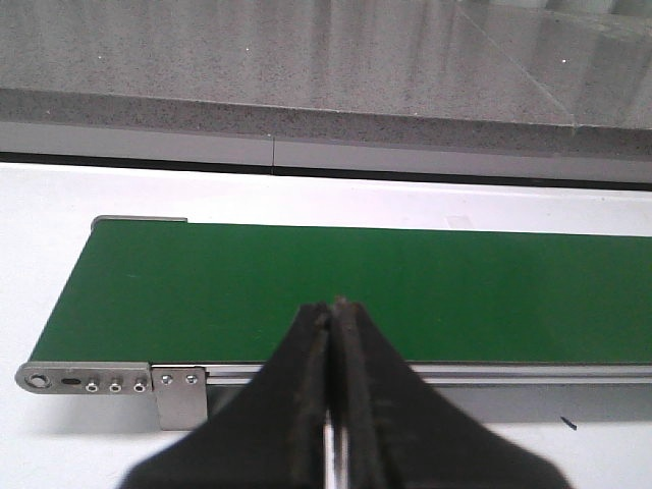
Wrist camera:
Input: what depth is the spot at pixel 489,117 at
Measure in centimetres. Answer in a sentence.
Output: The spot at pixel 489,117 has a depth from the camera of 62 cm.
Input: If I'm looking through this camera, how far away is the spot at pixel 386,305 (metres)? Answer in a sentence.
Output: From the lens, the spot at pixel 386,305 is about 0.38 m away.
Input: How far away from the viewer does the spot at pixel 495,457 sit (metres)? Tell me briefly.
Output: The depth of the spot at pixel 495,457 is 0.06 m.
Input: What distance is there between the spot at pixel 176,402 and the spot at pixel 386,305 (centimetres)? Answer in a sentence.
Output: The 3D distance between the spot at pixel 176,402 and the spot at pixel 386,305 comes to 16 cm.
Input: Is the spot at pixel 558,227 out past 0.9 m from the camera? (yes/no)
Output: No.
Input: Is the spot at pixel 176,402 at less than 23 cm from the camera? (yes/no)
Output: No.
